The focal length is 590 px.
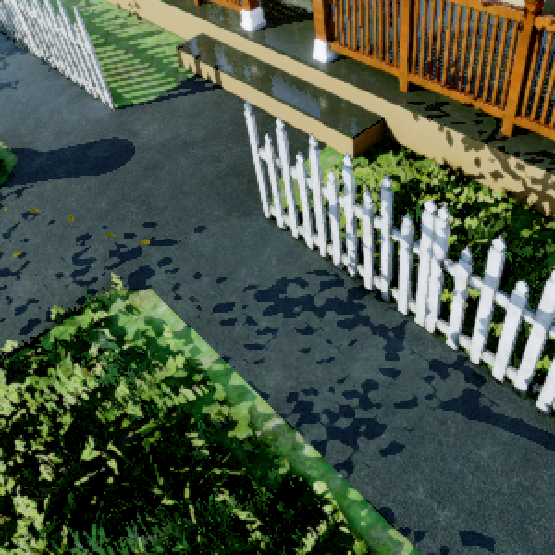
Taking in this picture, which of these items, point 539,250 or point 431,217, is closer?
point 431,217

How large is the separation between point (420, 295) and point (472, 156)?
162cm

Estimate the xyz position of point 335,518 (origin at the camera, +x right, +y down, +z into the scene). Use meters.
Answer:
(0.33, 1.40, 3.32)

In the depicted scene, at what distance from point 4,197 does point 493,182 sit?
4767mm

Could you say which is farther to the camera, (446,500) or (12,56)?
(12,56)

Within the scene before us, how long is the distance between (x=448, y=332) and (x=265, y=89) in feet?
11.4

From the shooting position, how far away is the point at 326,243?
478cm

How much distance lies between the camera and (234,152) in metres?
6.11

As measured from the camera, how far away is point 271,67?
664cm

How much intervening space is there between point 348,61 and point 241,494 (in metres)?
4.36

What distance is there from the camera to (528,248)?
4530 mm

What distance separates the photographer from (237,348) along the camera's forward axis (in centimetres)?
438

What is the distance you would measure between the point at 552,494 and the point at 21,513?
328cm

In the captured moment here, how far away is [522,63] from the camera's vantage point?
14.7 feet

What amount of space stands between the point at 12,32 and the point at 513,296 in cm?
823

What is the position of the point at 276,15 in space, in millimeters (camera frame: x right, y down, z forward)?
(-20, -2934, 7025)

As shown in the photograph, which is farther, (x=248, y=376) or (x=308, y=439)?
(x=248, y=376)

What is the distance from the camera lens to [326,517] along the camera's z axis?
336cm

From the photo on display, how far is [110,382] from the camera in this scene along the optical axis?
14.3ft

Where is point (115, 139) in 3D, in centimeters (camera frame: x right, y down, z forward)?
(-179, -148, 663)

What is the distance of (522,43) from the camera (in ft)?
14.4

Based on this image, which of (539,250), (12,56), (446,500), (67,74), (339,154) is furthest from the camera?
(12,56)

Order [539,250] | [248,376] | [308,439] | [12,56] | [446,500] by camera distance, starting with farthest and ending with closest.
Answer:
[12,56]
[539,250]
[248,376]
[308,439]
[446,500]
